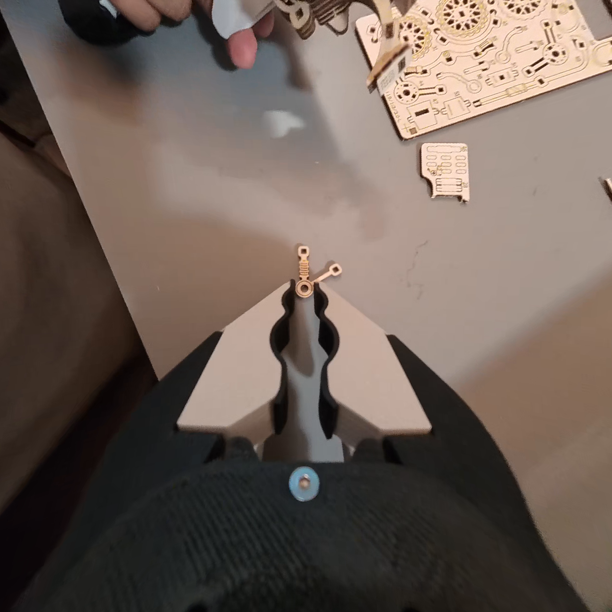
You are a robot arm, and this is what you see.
**How far is point column 215, row 102 from where the picture was taken?**
~17.0 cm.

**So how far is point column 215, row 102 from point column 301, row 282?**
~13.4 cm.

**Estimate depth: point column 572, row 475.**
~14.3 cm.

